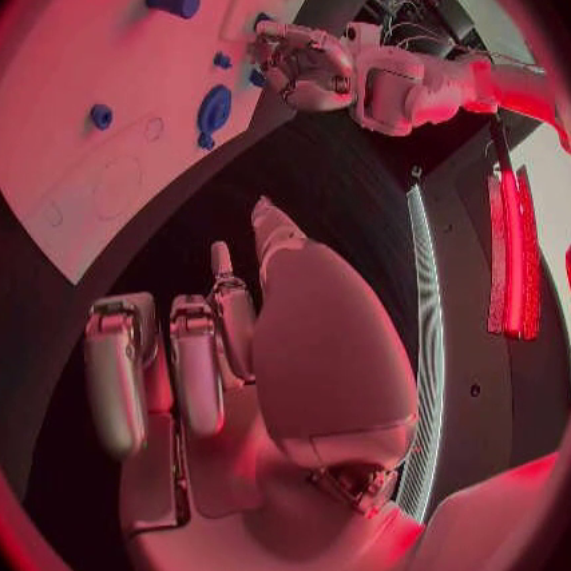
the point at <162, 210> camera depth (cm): 26.7
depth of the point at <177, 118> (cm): 15.3
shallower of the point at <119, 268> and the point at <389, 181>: point at <119, 268>
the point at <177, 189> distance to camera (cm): 27.3
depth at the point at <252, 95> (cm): 26.7
